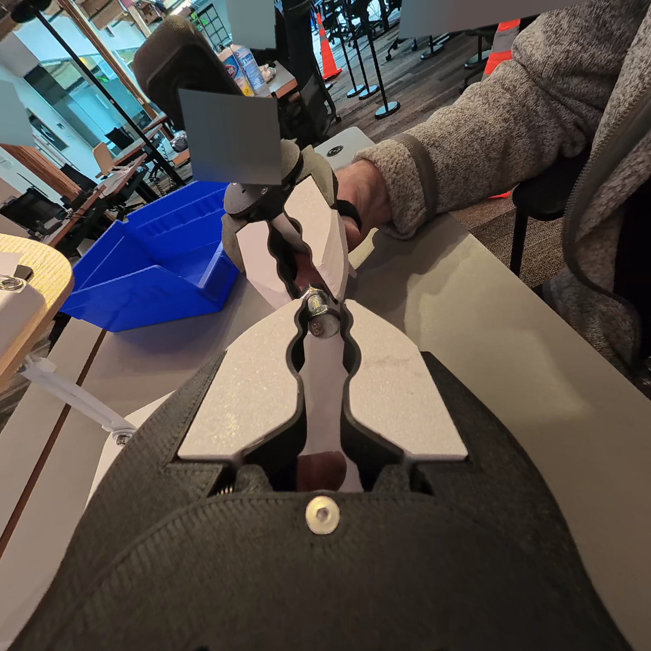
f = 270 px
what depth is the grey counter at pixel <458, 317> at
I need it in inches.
Somewhere near 9 in.
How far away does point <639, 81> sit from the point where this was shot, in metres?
Around 0.17 m.
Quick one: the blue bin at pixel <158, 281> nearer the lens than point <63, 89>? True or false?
True
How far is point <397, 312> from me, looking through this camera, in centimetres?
It's 26 cm away.
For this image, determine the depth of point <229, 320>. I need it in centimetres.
Roughly 36 cm.
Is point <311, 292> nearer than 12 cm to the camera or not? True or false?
False
